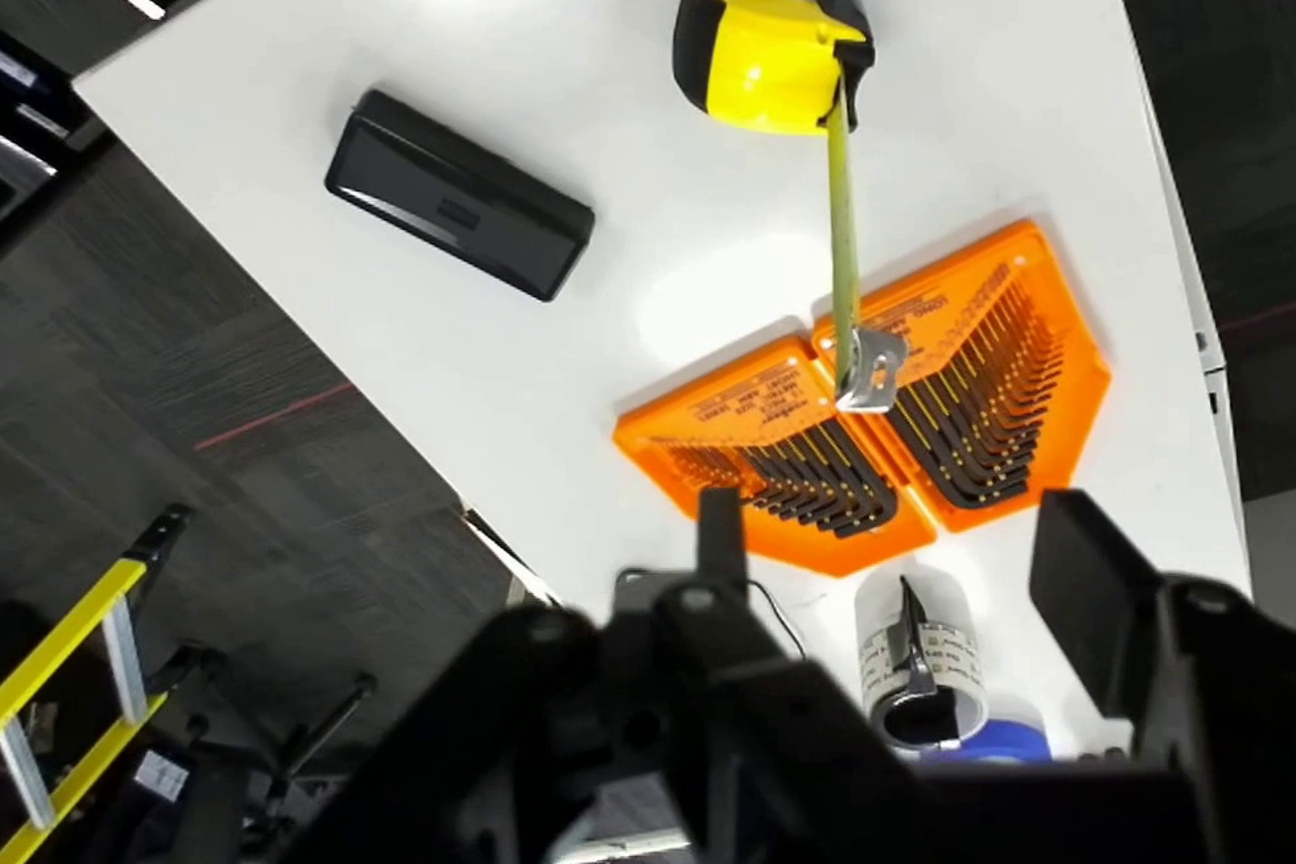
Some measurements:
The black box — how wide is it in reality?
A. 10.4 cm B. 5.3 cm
B.
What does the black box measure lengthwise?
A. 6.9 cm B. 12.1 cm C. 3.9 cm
B.
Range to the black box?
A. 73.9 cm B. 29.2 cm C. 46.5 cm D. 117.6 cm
C.
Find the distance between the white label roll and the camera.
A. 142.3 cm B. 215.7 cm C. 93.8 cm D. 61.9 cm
D.
